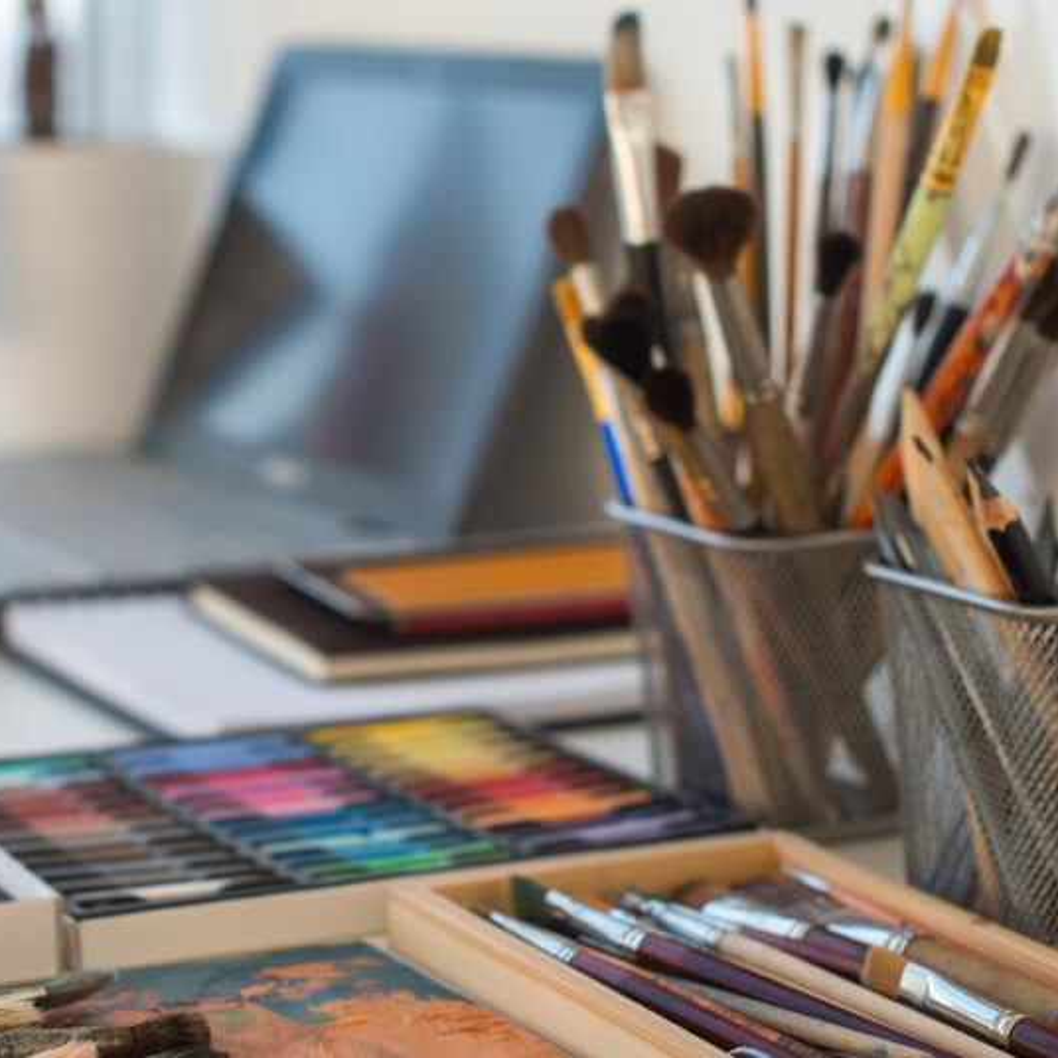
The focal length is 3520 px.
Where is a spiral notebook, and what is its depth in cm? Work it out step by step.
Position in the image: (257, 689)
Opposite edges: (2, 642), (634, 709)
Size in pixels = √((634 − 2)² + (709 − 642)²) = 636 px
Actual size ≈ 20.6 cm
Depth = focal length × actual size / size in pixels = 3520 × 20.6 / 636 = 114.0 cm
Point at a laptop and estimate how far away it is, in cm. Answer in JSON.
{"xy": [267, 358], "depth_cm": 154.5}
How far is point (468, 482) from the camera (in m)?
1.34
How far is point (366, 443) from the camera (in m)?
1.43
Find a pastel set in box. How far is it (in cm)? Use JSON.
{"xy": [293, 826], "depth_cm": 98.9}
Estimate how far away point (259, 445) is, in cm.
152.0
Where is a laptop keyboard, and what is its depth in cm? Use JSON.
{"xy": [137, 512], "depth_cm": 145.0}
